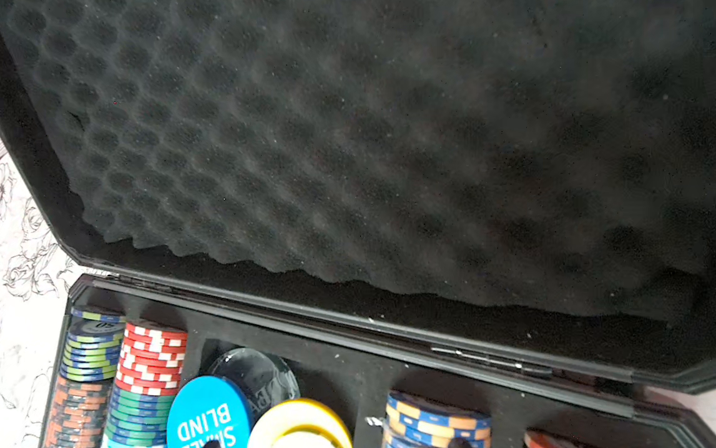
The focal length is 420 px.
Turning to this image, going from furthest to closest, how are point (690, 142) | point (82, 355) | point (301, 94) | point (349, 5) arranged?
point (82, 355) → point (301, 94) → point (349, 5) → point (690, 142)

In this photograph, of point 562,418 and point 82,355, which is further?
point 82,355

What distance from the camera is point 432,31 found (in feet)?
0.449

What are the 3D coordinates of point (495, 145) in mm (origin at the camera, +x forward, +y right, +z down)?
(144, 45, -24)

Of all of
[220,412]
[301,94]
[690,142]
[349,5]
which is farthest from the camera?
[220,412]

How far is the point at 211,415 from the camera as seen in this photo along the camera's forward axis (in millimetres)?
201

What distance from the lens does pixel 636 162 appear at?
130 mm

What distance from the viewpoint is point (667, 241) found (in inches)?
5.37

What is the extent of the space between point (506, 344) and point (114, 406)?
0.636 feet

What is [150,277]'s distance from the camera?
0.763 feet

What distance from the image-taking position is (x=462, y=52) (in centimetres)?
13.6

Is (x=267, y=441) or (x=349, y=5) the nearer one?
(x=349, y=5)

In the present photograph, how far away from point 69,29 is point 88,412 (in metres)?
0.192

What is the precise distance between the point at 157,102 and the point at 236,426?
0.149 meters

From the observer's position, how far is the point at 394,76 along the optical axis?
148 millimetres

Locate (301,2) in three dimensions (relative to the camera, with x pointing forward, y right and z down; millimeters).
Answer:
(150, -21, -74)

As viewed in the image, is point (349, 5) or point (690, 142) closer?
point (690, 142)

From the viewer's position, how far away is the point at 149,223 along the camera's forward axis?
9.37 inches

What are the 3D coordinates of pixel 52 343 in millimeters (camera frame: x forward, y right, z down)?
(344, -263, 96)

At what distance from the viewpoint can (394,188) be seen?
16.7cm

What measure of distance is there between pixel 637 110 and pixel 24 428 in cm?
46.6

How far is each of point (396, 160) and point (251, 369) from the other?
121 mm
